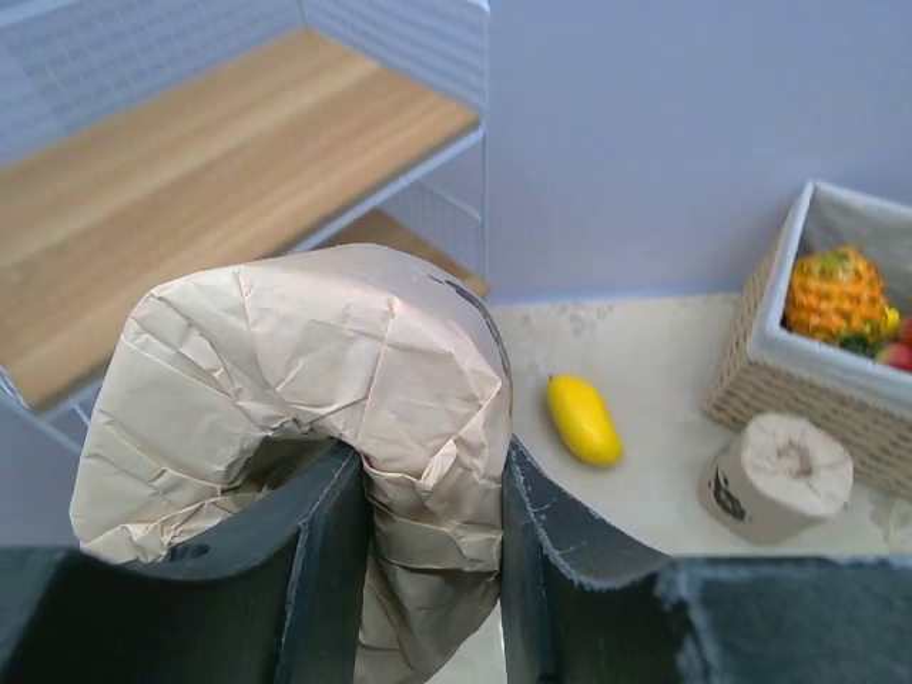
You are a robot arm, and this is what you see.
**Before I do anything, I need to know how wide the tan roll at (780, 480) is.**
0.140 m

